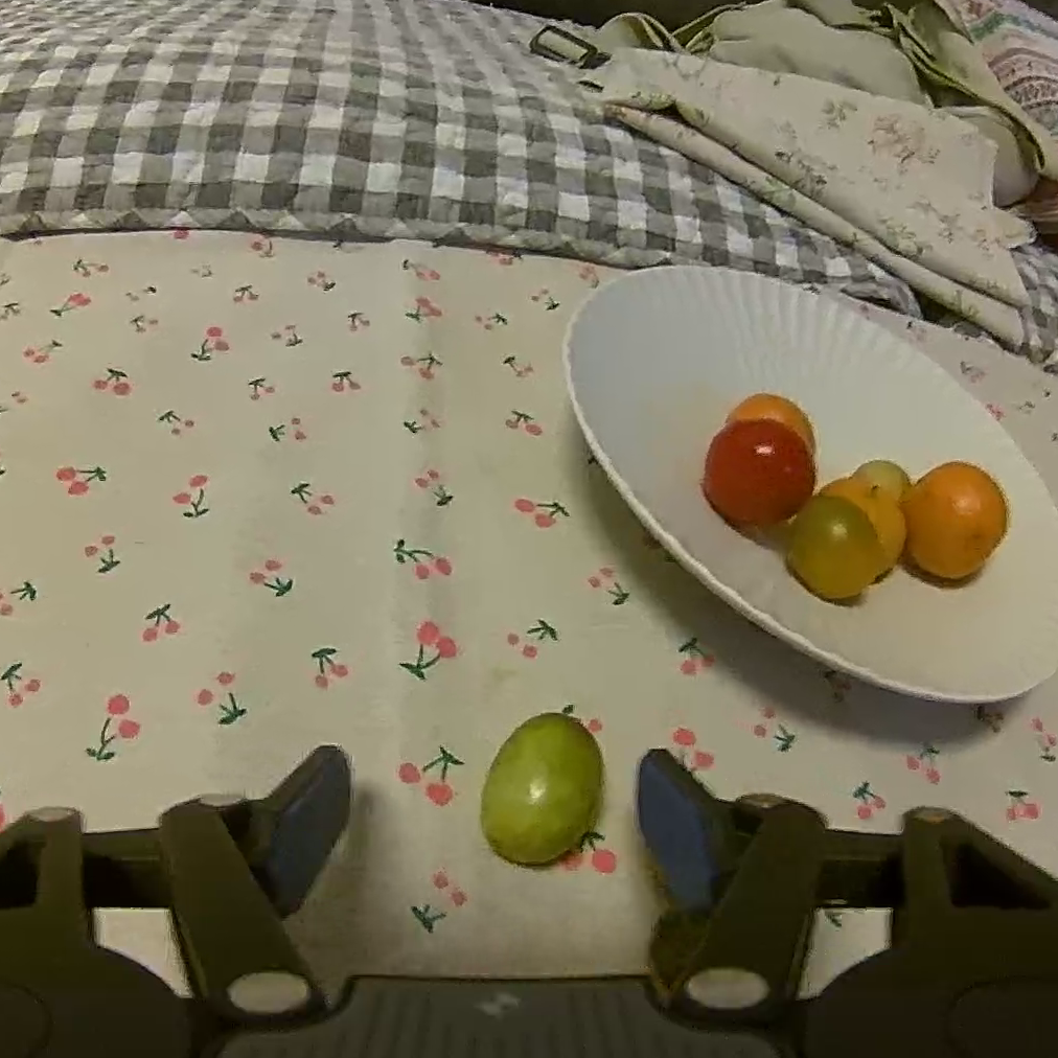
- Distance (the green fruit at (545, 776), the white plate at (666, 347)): 18.1 cm.
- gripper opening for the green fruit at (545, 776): 2.7 cm.
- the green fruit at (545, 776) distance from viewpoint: 17.2 cm.
